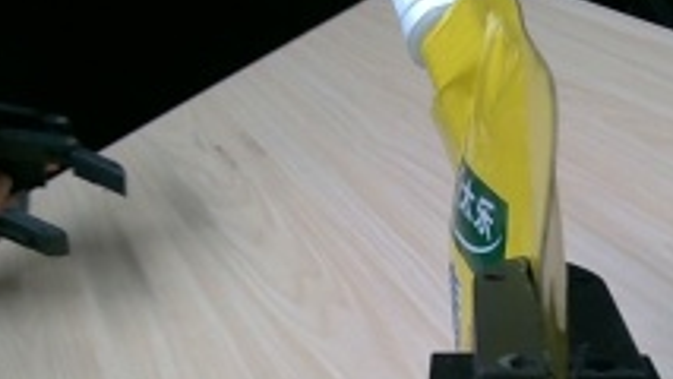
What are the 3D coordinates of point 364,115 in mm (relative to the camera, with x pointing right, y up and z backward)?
(26, 61, -588)

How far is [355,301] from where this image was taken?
43.1 centimetres

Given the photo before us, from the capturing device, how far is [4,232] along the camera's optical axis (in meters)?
0.468

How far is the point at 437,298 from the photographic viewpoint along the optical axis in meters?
0.404

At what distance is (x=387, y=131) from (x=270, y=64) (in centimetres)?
21.3

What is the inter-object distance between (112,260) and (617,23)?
0.448 m

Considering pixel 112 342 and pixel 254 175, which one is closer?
pixel 112 342

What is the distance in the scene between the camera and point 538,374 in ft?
0.240

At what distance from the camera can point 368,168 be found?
0.530 metres

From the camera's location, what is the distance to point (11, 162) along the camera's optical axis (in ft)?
1.733

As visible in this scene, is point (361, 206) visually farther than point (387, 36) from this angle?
No

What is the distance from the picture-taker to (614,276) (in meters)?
0.364

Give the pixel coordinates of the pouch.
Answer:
(500, 181)

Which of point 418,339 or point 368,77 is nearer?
point 418,339

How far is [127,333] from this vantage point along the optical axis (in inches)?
19.56

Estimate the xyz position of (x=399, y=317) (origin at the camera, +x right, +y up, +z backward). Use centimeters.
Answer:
(3.8, -7.6, -40.7)

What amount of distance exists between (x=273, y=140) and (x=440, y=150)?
16.5 centimetres

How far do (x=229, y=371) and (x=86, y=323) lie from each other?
14.6 cm
